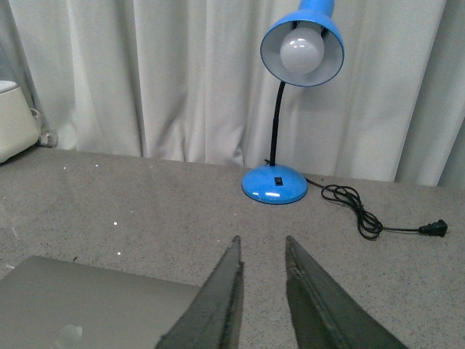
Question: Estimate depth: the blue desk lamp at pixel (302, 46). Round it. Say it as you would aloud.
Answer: thirty-eight centimetres

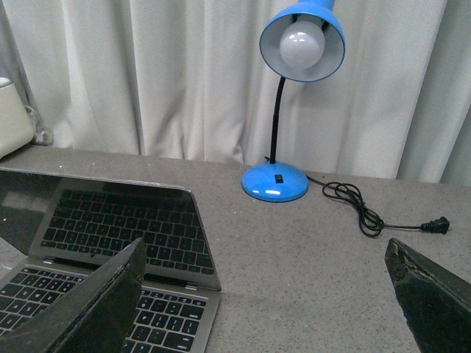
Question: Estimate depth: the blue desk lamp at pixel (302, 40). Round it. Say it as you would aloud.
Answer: thirty-eight centimetres

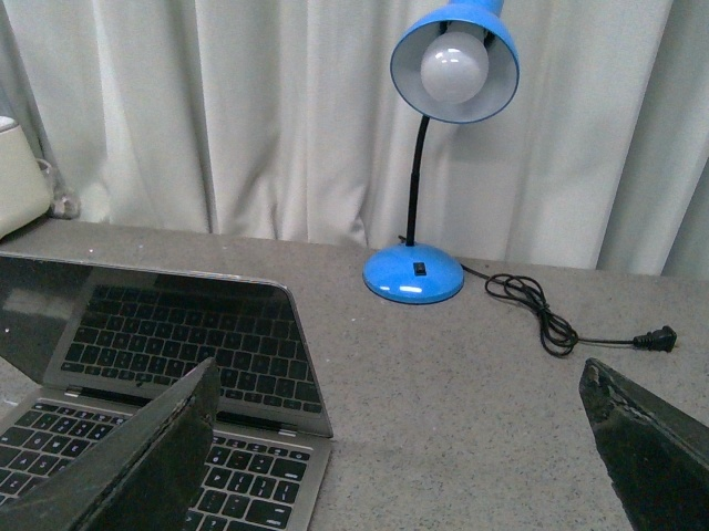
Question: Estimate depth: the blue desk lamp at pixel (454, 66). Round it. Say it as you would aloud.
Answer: thirty-eight centimetres

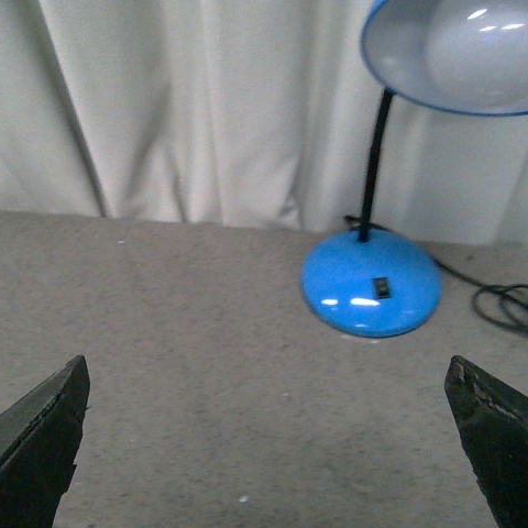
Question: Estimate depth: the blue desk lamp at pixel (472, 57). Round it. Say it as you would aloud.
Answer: nineteen centimetres

